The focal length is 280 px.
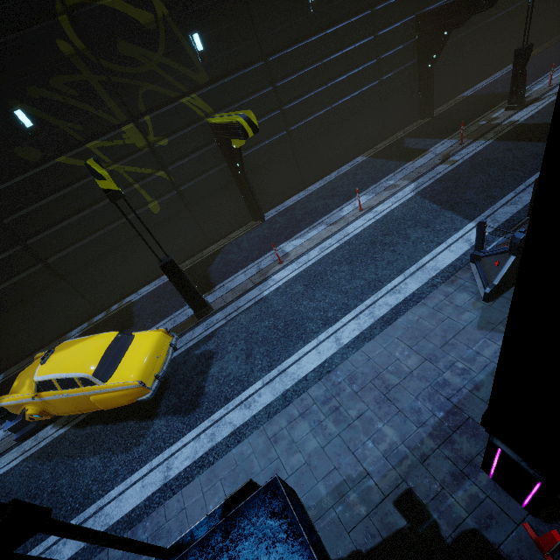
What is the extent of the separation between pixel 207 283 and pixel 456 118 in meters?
15.9

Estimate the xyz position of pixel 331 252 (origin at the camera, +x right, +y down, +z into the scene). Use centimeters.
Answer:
(188, -101, 1027)

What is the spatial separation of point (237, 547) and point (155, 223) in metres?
12.6

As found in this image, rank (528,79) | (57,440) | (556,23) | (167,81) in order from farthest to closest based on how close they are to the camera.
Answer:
1. (556,23)
2. (528,79)
3. (167,81)
4. (57,440)

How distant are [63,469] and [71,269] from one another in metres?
7.52

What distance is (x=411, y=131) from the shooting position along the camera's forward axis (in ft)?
52.8

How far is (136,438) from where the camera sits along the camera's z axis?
7262 millimetres

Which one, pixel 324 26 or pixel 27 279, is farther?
pixel 324 26

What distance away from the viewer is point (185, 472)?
20.3 ft

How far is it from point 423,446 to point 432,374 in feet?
4.84

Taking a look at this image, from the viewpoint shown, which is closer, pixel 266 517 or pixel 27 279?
pixel 266 517

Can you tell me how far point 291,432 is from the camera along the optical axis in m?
6.01

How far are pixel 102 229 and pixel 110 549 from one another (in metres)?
10.4

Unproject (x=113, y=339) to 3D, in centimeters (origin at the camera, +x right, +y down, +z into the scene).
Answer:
(-436, 157, 732)

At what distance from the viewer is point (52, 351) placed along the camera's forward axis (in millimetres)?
7652

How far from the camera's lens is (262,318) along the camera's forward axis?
893cm

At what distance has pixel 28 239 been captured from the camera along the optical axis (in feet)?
35.2

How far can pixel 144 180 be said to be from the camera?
1160cm

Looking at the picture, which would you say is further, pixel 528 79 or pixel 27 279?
pixel 528 79

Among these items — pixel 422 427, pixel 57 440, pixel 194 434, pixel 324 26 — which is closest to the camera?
pixel 422 427

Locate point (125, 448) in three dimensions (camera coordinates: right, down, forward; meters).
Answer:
(-3.95, 4.31, 7.17)

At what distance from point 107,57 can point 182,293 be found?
858 centimetres

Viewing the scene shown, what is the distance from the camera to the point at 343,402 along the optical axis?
240 inches
